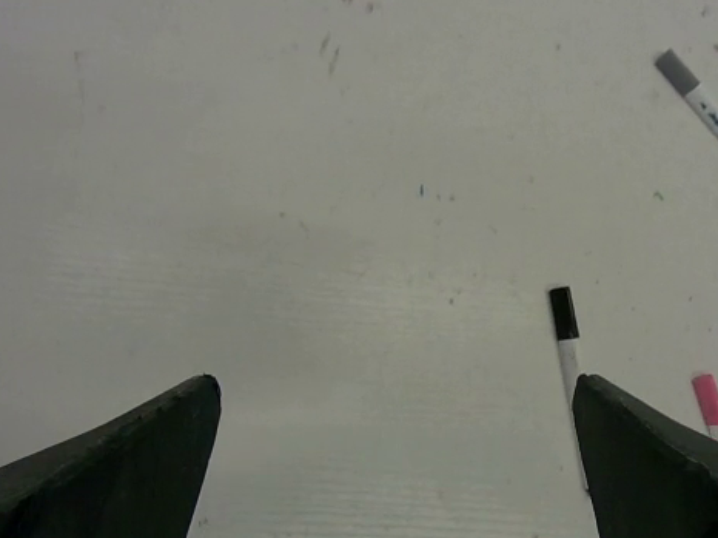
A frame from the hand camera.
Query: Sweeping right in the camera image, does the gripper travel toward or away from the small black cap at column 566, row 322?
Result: Toward.
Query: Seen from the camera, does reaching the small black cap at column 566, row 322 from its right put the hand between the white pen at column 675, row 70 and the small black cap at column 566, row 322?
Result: Yes.
